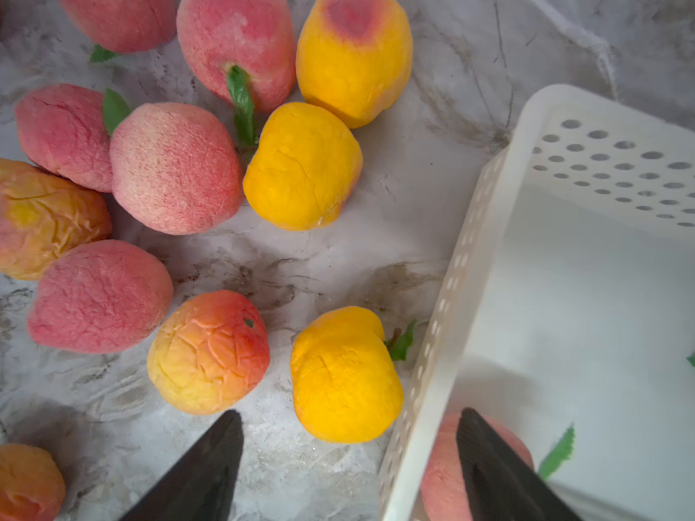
Please tell me the depth of the yellow peach @ (x=345, y=374) as seen from the camera. -> about 150 mm
What depth would a depth sensor at the camera report for the spot at (x=3, y=185)? -> about 164 mm
Depth estimate for the spot at (x=490, y=464), please. -> about 75 mm
